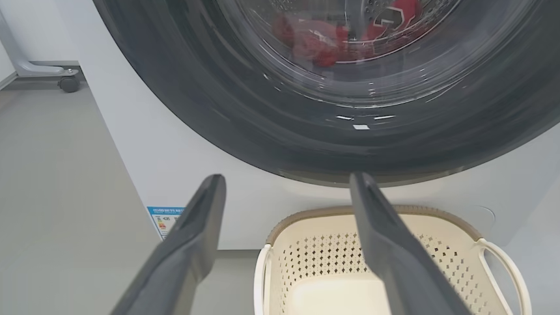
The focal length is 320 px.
Question: I want to know how far pixel 23,190 is from pixel 25,245.
a. 5.7 inches
b. 3.1 inches
Answer: a

Question: What distance is pixel 36,260 from the camera at?
a. 21.1 inches
b. 41.9 inches
Answer: a

Question: Looking at this photo, would you say pixel 17,182 is nearer to the camera than pixel 25,245?
a. No
b. Yes
Answer: a

Question: Tell me how far it is between pixel 36,260 and pixel 124,229.
a. 20.3 inches
b. 5.6 inches
c. 10.7 inches
d. 3.0 inches
Answer: b

Question: Range to pixel 124,229?
a. 6.3 inches
b. 22.6 inches
c. 11.9 inches
d. 3.3 inches
Answer: b

Question: How far off is pixel 127,229 from whoever took this picture?
a. 47.9 inches
b. 10.6 inches
c. 22.6 inches
Answer: c

